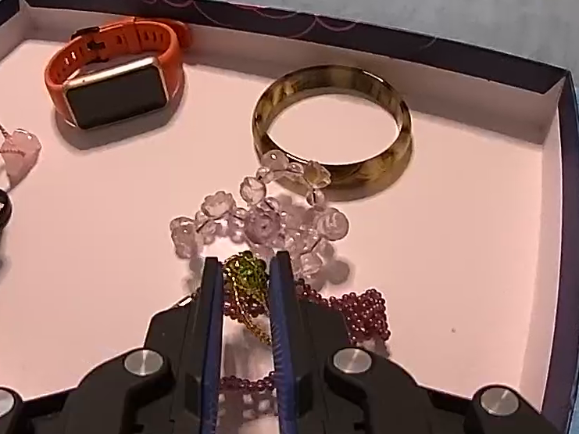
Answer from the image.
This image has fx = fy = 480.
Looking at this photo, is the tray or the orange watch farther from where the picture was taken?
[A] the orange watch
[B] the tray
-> A
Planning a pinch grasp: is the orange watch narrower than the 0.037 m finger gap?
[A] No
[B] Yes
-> A
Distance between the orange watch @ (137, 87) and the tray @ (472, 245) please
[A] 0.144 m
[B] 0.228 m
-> A
